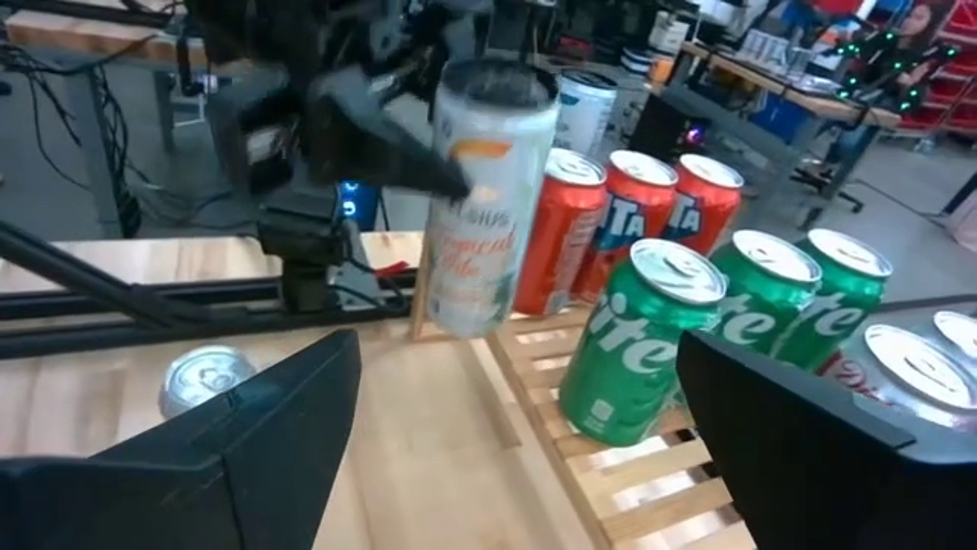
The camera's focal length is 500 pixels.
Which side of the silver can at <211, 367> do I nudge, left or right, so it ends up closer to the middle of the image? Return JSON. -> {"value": "left"}
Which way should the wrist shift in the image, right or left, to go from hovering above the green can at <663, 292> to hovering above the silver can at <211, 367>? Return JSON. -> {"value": "left"}
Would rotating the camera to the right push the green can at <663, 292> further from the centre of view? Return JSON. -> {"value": "no"}
